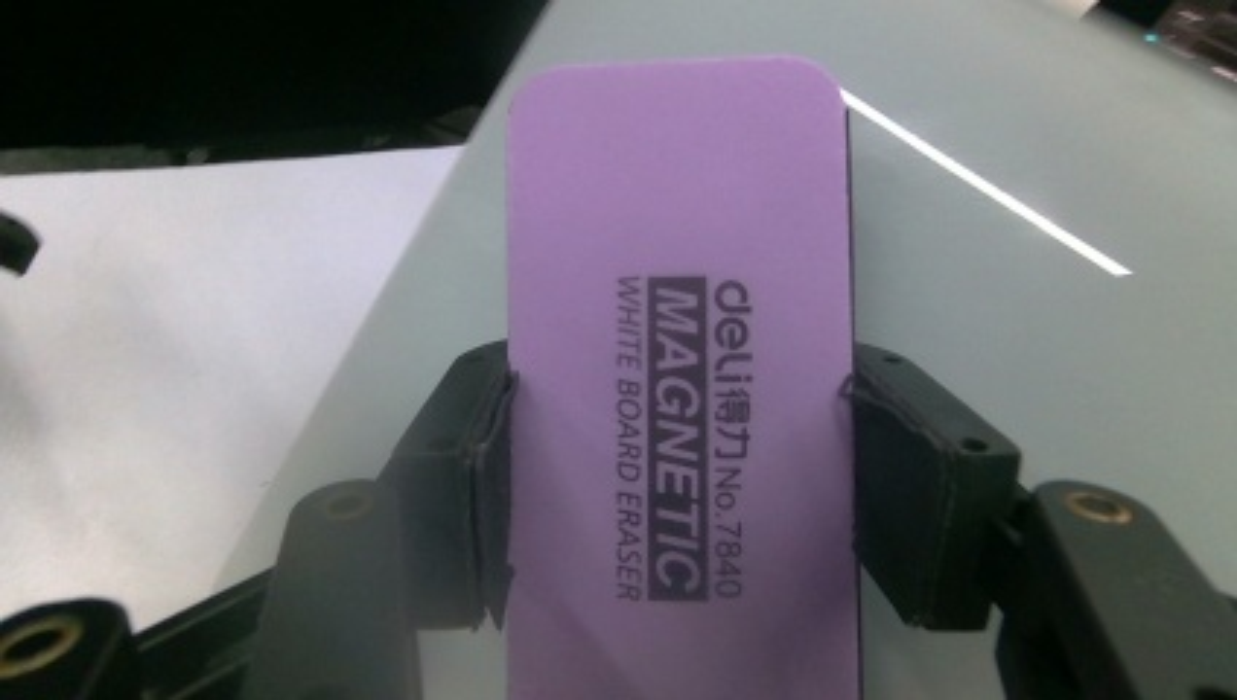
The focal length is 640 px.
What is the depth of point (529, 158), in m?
0.09
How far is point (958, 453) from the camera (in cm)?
6.9
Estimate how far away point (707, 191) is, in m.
0.09
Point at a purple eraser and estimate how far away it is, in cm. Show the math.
Location: (684, 602)
Edge pixels: (520, 379), (844, 379)
Size in the image = 844 − 520 = 324 px
Actual size ≈ 4.6 cm
Depth = focal length × actual size ÷ size in the image = 640 × 4.6 ÷ 324 = 9.1 cm
